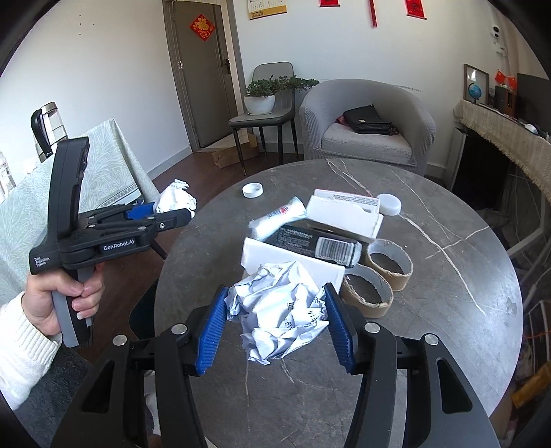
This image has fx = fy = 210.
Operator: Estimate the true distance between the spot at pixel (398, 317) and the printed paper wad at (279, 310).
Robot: 13.0 centimeters
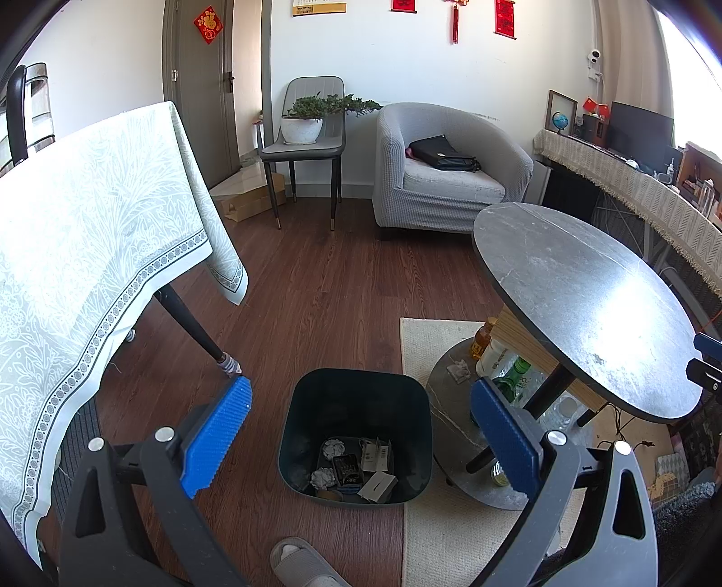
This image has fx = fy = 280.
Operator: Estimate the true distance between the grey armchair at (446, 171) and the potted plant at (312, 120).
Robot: 69.0 centimeters
